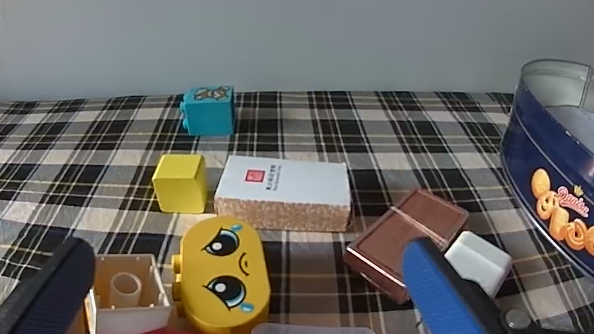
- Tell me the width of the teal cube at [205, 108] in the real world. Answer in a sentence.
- For the teal cube at [205, 108], the width is 4.2 centimeters.
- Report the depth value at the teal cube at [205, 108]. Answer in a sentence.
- The estimated depth of the teal cube at [205, 108] from the camera is 29.4 centimeters.
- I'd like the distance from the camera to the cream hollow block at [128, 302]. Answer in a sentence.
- The cream hollow block at [128, 302] has a depth from the camera of 13.0 centimeters.
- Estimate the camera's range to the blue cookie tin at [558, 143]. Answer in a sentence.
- The range from the camera to the blue cookie tin at [558, 143] is 16.9 centimeters.
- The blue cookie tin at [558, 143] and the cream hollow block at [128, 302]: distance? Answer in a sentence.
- Going straight from the blue cookie tin at [558, 143] to the cream hollow block at [128, 302] covers 25.0 centimeters.
